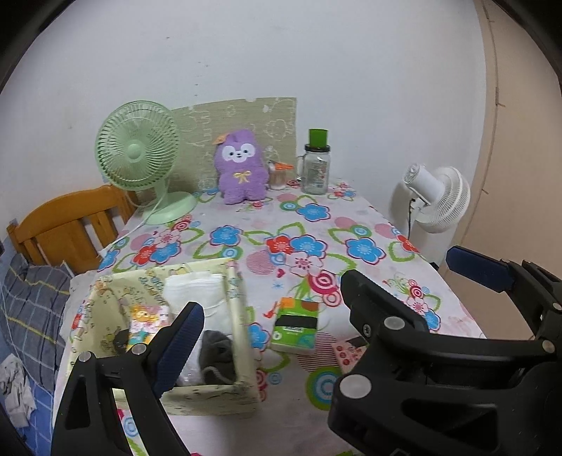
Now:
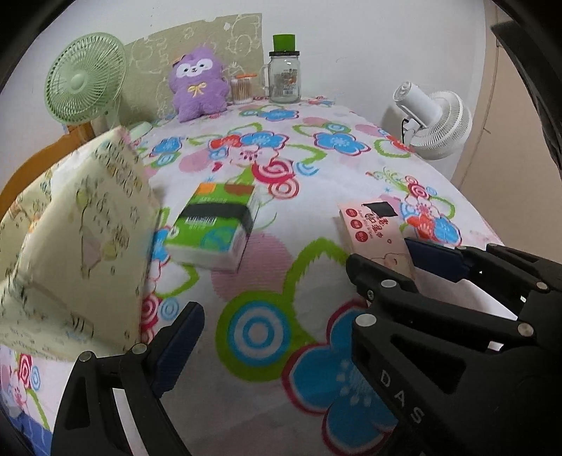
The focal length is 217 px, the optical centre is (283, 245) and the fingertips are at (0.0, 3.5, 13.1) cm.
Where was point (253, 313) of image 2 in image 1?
[325, 377]
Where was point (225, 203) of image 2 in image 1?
[304, 316]
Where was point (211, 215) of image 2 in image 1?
[299, 326]
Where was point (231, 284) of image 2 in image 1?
[310, 362]
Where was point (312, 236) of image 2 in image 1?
[353, 334]
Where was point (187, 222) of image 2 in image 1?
[284, 329]
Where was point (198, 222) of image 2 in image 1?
[292, 330]
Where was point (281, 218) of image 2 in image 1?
[333, 322]
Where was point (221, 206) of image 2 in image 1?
[302, 318]
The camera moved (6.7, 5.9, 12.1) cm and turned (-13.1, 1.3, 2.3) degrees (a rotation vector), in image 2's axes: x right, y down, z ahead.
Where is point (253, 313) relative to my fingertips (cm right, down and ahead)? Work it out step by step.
Same point in image 1: (325, 377)
Lens distortion: too large to triangulate
Estimated depth ≈ 12.8 cm
Right of the camera ≈ -1.8 cm
Down from the camera ≈ 4.2 cm
Offset = (right, down, depth) - fingertips = (-1.8, 4.2, 12.8) - (0.0, 3.5, 13.1) = (-1.8, 0.7, -0.3) cm
Would closing now pinch that exact spot? yes
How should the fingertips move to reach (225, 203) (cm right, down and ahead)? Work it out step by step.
Same point in image 1: (304, 316)
Lens distortion: small
With the camera's turn undone = (304, 316) rotated by (13.1, -1.3, -2.3) degrees = (300, 263)
Parallax in x = 300 - 225 = 75 px
Pixels from centre = 300 - 283 = 17 px
Depth = (focal length × move right - pixels from centre × move ahead) / parallax = (217 × 6.7 - 17 × 12.1) / 75 = (1453.9 - 205.7) / 75 = 1248.2 / 75 = 16.6 cm
Right of the camera = (x - centre x) × depth / focal length = (225 - 283) × 16.6 / 217 = -4.4 cm
Down from the camera = (y - centre y) × depth / focal length = (203 - 245) × 16.6 / 217 = -3.2 cm
Offset = (right, down, depth) - fingertips = (-4.4, -3.2, 16.6) - (0.0, 3.5, 13.1) = (-4.4, -6.7, 3.5) cm
Would closing now pinch that exact spot? no
